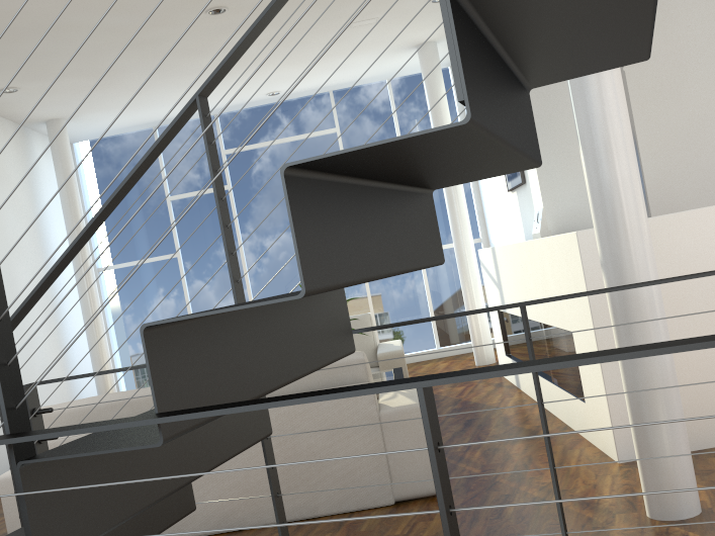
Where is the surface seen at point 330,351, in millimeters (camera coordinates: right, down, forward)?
(-59, 179, 1916)

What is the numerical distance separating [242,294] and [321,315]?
315mm

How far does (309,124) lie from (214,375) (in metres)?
6.49

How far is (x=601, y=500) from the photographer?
2.85 metres

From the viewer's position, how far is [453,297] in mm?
7707

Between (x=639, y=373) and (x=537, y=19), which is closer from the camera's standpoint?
(x=537, y=19)

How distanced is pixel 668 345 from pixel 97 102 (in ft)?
19.8

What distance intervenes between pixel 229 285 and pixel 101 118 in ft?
5.80

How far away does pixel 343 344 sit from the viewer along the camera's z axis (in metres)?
2.01

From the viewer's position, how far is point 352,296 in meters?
7.71

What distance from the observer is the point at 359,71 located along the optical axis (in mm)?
7153

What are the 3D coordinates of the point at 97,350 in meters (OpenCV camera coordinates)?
(-1.97, 0.62, 6.67)

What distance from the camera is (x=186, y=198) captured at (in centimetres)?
773

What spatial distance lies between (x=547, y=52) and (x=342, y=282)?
2.00ft

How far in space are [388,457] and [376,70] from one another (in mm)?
4632

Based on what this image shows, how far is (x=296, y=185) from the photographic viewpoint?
3.86 ft

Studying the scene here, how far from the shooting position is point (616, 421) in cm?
325

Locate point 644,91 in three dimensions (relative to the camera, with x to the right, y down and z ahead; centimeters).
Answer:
(157, -97, 505)

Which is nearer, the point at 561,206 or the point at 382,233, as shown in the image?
the point at 382,233

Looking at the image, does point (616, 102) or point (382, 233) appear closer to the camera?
point (382, 233)

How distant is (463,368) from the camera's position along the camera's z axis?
21.8ft

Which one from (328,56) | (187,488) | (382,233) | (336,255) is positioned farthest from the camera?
(328,56)

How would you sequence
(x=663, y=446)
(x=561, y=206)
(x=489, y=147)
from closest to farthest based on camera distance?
(x=489, y=147) → (x=663, y=446) → (x=561, y=206)
